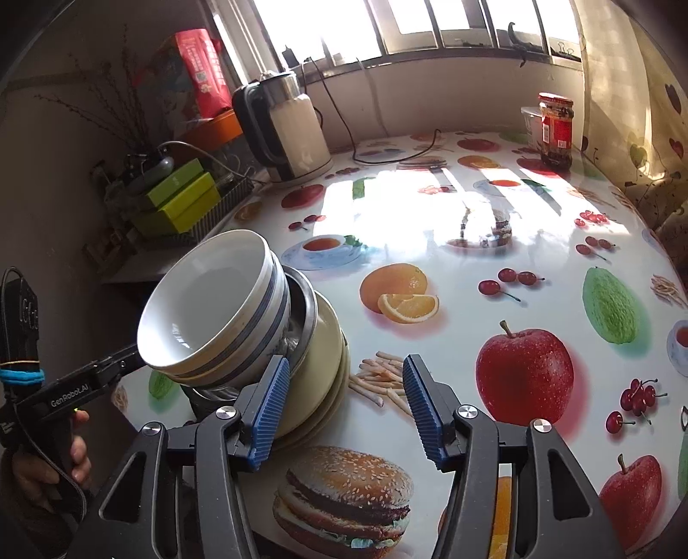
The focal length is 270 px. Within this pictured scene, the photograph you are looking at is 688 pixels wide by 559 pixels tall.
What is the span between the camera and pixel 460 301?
21.6 cm

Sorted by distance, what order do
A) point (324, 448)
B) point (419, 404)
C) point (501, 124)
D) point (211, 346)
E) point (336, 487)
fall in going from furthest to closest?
point (501, 124) > point (324, 448) > point (336, 487) > point (211, 346) > point (419, 404)

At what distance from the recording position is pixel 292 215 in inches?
16.37

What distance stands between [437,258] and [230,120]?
2.025ft

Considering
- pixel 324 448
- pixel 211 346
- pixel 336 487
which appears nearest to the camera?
pixel 211 346

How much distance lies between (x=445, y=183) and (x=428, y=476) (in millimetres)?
374

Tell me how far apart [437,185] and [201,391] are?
1.277 feet

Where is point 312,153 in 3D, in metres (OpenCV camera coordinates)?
(-0.064, -0.285, 0.489)

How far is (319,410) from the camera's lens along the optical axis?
16.7 cm

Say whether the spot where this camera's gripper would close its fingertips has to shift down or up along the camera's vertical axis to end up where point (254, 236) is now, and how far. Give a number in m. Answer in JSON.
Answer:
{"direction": "up", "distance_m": 0.073}

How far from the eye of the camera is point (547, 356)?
0.15 meters

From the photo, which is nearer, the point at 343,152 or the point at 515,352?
the point at 515,352

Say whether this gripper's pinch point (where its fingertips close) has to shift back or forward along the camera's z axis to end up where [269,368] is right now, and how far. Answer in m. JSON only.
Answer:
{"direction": "back", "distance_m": 0.024}

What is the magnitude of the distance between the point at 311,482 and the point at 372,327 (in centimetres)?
13.8

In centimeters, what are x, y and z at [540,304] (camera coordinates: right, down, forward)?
(17.2, 1.1, 18.5)

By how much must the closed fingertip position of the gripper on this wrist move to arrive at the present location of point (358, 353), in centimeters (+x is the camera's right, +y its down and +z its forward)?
(1.1, 1.4, 8.5)

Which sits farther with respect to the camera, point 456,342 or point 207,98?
point 207,98

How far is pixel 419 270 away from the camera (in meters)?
0.26

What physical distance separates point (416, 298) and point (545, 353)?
126 millimetres

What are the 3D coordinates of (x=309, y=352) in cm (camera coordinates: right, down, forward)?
(-2.6, 4.5, 19.5)

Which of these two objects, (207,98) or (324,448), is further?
(207,98)

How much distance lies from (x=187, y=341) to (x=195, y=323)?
0.01 meters

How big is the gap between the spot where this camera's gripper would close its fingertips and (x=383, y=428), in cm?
7.4

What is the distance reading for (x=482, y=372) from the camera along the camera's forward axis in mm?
169

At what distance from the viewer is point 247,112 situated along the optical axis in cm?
34.9

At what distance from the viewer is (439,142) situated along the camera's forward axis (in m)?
0.49

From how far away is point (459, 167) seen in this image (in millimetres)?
384
